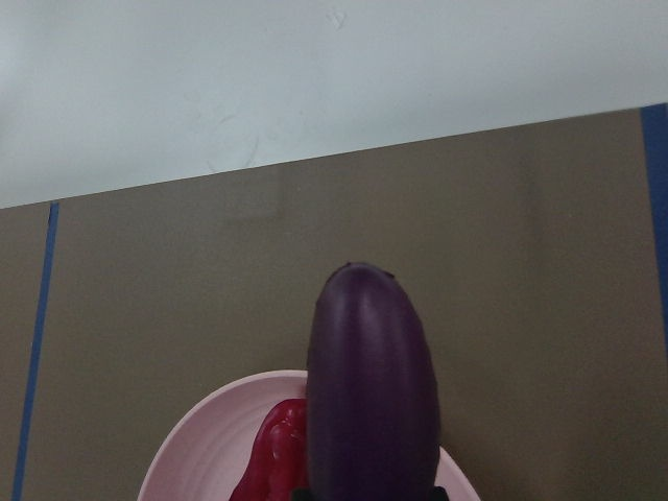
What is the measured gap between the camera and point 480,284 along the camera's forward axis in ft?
0.768

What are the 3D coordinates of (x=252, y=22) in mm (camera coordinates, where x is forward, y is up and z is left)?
(460, 219, 78)

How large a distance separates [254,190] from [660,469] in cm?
24.6

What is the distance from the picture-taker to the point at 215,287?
1.000ft

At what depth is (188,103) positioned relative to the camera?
47.6cm

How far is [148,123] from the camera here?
1.624ft

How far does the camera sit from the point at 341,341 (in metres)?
0.134

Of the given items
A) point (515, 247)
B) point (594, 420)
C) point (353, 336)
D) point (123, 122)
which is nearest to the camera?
point (353, 336)

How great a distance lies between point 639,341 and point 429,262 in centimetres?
9.6

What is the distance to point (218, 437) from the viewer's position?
26.5 centimetres

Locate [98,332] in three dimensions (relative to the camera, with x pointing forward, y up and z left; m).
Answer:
(0.343, -0.057, 0.167)

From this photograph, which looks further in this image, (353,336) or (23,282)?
(23,282)

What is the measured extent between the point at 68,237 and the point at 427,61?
308mm

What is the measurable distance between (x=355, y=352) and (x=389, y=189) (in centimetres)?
14.8

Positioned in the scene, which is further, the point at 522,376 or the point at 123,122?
the point at 123,122

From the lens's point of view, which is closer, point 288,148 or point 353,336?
point 353,336

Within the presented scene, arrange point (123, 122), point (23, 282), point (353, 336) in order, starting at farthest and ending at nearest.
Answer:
point (123, 122), point (23, 282), point (353, 336)

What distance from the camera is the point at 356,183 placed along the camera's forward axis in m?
0.274

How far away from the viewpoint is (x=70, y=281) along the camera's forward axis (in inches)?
14.39

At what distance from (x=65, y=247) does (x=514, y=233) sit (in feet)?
1.072

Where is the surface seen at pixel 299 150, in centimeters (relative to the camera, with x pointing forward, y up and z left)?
(40.6, 8.5, 2.9)

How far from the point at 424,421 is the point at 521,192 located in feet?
0.471

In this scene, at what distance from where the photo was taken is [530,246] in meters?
0.227
